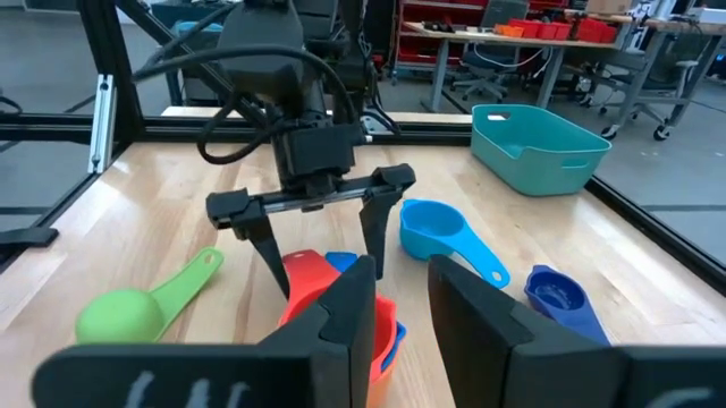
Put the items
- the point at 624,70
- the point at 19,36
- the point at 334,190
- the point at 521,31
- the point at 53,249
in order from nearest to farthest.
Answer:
the point at 334,190
the point at 53,249
the point at 521,31
the point at 624,70
the point at 19,36

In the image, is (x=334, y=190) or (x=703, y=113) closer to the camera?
(x=334, y=190)

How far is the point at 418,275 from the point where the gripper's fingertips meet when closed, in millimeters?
270

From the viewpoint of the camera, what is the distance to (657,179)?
2.548 meters

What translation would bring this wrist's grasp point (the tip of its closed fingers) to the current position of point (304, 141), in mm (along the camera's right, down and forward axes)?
(-54, -65, 155)

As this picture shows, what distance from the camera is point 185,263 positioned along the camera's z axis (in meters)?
0.362

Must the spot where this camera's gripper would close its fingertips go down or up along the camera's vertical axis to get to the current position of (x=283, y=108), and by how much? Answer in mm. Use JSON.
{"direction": "up", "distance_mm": 94}

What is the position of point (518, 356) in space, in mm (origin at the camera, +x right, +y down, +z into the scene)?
(23, 23, 55)

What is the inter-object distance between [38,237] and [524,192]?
58.4 centimetres

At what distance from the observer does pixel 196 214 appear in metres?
0.434

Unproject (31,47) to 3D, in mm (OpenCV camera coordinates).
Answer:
(-3788, -1802, 4123)

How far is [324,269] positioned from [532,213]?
1.059 feet

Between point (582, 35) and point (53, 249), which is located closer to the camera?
point (53, 249)

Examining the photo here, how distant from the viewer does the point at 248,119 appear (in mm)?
602

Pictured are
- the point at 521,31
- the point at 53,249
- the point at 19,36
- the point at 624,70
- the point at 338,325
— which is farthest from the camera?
the point at 19,36

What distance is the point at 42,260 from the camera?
351 mm

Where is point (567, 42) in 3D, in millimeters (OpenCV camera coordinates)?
(1656, -1339, 2976)

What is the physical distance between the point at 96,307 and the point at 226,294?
0.316ft

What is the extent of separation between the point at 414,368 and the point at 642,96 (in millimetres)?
3878

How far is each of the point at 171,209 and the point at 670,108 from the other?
466.3cm

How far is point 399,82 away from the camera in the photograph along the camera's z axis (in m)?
4.106

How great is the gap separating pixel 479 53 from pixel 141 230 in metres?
3.721

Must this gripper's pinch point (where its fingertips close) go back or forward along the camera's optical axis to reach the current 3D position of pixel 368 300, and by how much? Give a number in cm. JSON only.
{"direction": "back", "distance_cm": 3.2}

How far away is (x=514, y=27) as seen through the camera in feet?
10.090

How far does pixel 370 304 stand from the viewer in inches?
3.09

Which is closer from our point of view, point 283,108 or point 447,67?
point 283,108

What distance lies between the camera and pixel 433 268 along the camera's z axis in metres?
0.097
